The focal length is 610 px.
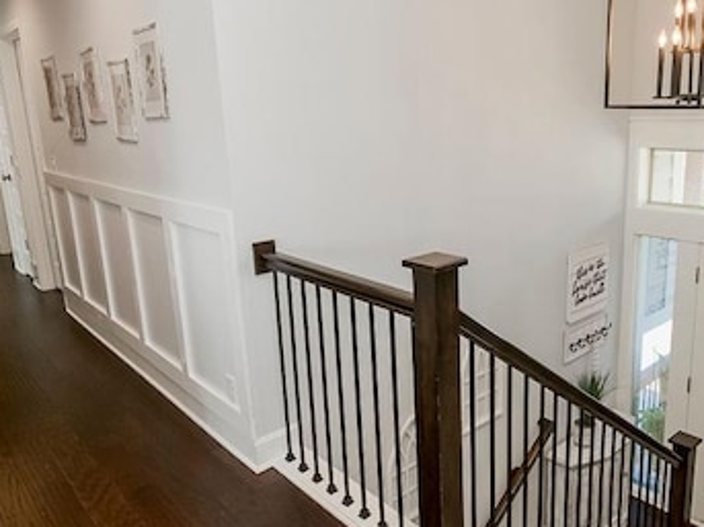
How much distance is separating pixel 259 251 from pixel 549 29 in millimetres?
2192

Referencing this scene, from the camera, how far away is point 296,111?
2.44 meters

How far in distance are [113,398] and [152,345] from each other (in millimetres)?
306

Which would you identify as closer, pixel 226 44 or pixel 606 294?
pixel 226 44

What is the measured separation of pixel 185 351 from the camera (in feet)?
9.87

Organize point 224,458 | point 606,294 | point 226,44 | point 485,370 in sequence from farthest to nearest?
point 606,294, point 485,370, point 224,458, point 226,44

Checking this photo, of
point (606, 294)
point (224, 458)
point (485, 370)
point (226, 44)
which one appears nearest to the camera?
point (226, 44)

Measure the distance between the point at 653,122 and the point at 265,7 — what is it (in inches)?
113

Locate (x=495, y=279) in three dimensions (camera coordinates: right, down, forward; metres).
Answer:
(0.83, 0.09, 3.44)

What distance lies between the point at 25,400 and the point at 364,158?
2102mm

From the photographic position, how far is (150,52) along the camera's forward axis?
8.91 feet

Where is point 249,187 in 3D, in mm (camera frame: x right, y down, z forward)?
(-367, -287, 2385)

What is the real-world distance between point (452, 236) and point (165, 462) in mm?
1647

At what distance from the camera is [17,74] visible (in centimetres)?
500

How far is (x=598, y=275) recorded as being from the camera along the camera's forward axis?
404 centimetres

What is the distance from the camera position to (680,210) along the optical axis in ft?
12.8

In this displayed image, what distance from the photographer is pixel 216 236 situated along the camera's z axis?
2.53 metres

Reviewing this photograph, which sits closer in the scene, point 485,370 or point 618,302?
point 485,370

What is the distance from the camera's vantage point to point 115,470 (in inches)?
105

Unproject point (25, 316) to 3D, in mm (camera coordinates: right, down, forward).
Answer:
(-2197, 360, 4667)

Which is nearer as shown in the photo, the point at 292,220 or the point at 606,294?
the point at 292,220

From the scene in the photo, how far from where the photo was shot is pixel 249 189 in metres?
2.39

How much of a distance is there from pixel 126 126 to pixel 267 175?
43.9 inches
